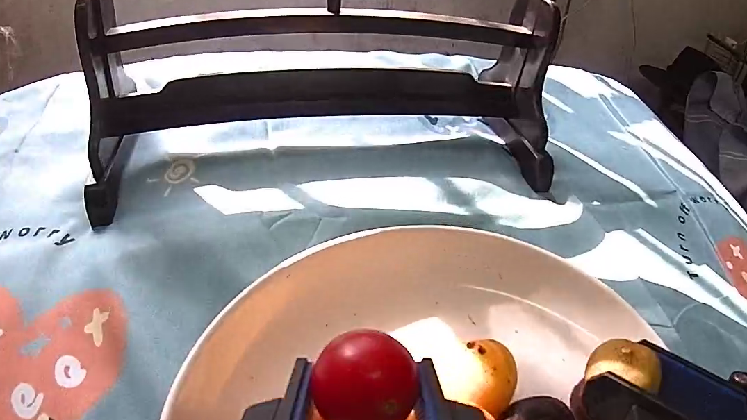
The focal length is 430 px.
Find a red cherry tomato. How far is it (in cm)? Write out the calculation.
Location: (363, 376)
Edges: (323, 349), (407, 417)
Span in pixels = √((407 - 323)² + (417 - 349)²) = 108 px
Real span ≈ 2.8 cm
Distance = focal length × real span / span in pixels = 430 × 2.8 / 108 = 11.1 cm
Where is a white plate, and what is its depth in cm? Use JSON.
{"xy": [437, 288], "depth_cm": 23.0}
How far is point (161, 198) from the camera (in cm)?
26.8
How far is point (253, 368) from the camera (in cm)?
18.2
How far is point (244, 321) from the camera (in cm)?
18.5
